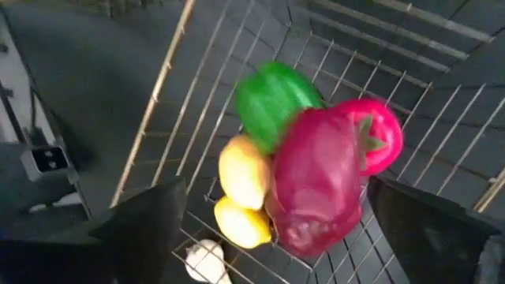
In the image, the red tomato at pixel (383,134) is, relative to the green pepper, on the right.
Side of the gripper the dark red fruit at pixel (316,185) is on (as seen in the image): right
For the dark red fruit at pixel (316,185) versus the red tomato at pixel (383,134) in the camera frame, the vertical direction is down.
